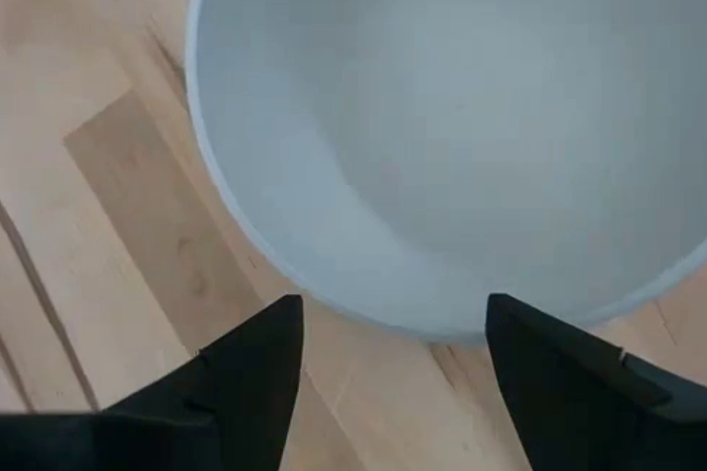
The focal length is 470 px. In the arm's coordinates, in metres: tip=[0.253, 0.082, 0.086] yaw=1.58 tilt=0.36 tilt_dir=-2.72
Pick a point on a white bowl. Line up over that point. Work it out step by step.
White bowl: at (473, 137)
Going straight down, the gripper lands at: (409, 295)
Gap right in the image ≈ 0.025 m
Gap up in the image ≈ 0.060 m
Image right, in the arm's axes = (cos(yaw), sin(yaw)) = (cos(1.58), sin(1.58)) = (-0.009, 1.000)
Image up, in the arm's axes = (-sin(yaw), cos(yaw)) = (-1.000, -0.009)
Move = gap right × image right + gap up × image up = 0.025 × (-0.009, 1.000) + 0.060 × (-1.000, -0.009) = (-0.060, 0.024) m
New position = tip + move = (0.253, 0.082) + (-0.060, 0.024) = (0.193, 0.106) m
Length of the move = √((-0.060)² + 0.024²) = 0.065 m
Lined up before moving (within 0.02 m)? 0.065 ≥ 0.02, so no
